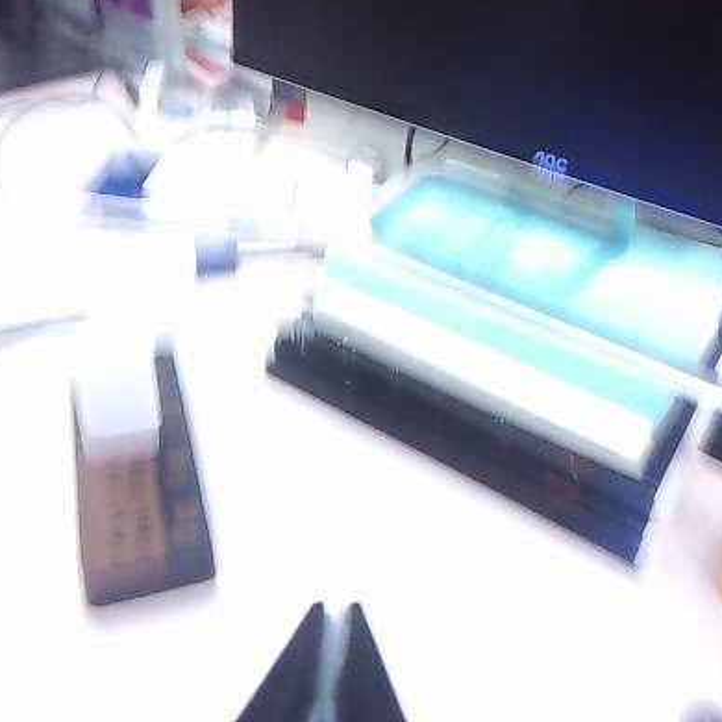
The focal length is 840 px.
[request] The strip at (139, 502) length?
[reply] 12.6 centimeters
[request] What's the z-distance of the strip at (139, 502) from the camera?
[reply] 49.6 centimeters
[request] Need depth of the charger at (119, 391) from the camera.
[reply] 49.2 centimeters
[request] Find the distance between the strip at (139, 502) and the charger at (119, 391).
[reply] 6.7 centimeters
